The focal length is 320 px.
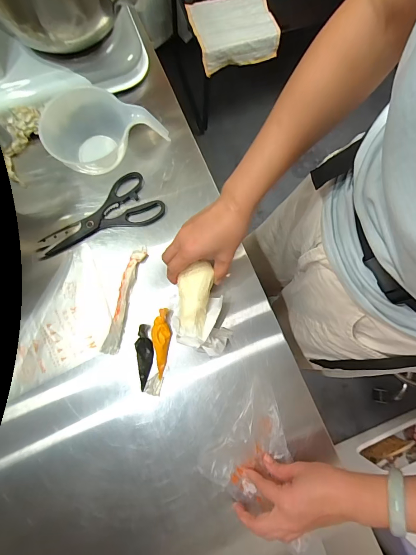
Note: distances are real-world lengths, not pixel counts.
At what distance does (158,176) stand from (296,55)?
1.111 metres

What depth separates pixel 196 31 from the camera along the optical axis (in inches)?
44.47

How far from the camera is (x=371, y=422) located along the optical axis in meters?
1.234

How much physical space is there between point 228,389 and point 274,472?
118 mm

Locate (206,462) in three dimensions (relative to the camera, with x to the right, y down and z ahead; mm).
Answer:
(-2, 247, 423)

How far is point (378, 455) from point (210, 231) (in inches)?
44.68

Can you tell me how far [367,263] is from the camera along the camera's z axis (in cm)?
33.2

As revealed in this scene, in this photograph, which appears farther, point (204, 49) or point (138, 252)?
point (204, 49)

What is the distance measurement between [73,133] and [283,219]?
382 millimetres

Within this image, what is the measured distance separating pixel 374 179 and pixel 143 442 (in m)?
0.427

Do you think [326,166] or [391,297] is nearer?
[391,297]

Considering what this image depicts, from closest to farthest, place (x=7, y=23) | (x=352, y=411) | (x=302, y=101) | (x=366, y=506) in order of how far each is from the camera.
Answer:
1. (x=302, y=101)
2. (x=366, y=506)
3. (x=7, y=23)
4. (x=352, y=411)

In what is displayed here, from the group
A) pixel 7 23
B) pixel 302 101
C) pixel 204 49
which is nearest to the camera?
pixel 302 101

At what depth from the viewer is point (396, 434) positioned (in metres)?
1.159

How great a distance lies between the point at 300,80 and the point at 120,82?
0.363 metres

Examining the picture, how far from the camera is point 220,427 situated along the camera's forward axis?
0.441 m

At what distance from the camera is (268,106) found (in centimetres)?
144.5

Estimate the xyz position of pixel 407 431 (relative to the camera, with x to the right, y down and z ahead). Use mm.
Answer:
(730, 563, 1156)

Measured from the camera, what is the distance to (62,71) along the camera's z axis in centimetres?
50.9

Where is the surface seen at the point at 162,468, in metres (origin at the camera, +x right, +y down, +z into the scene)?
(-0.062, 0.262, 0.433)

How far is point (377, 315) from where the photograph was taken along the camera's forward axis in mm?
351

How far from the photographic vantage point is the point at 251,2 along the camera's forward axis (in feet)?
3.840

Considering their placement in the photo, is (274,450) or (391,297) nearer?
(391,297)
